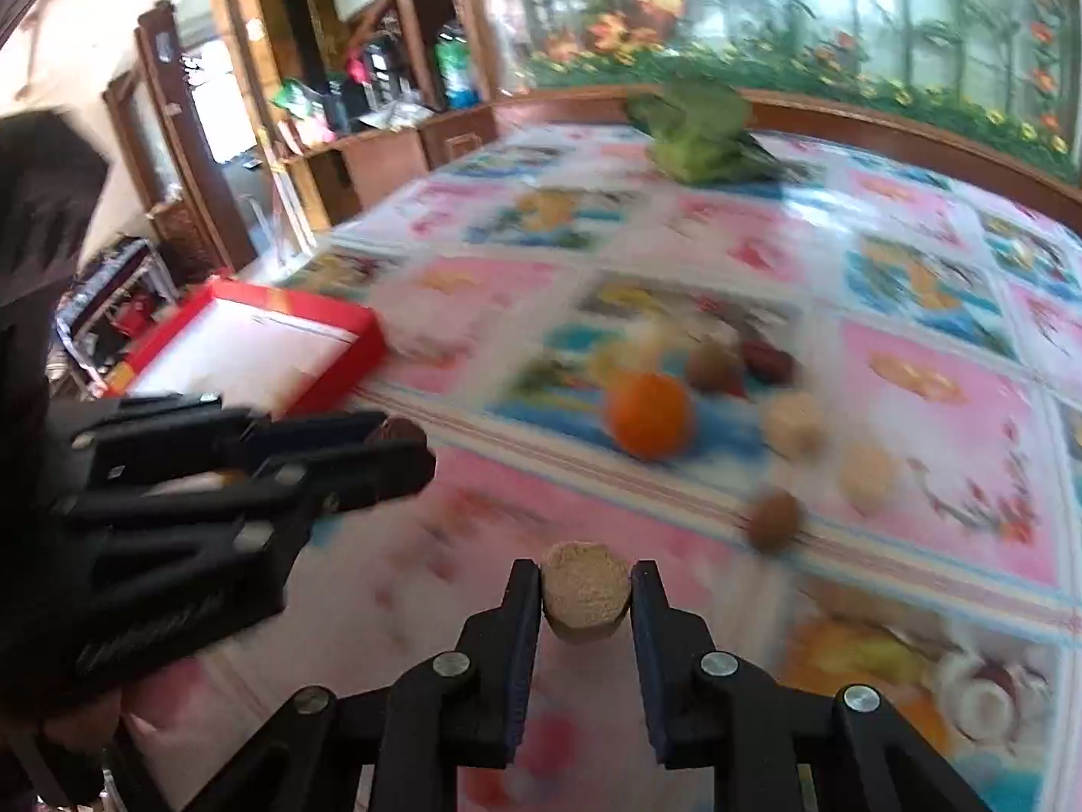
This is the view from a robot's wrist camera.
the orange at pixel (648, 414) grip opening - 3.2 centimetres.
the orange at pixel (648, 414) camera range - 16.1 centimetres.
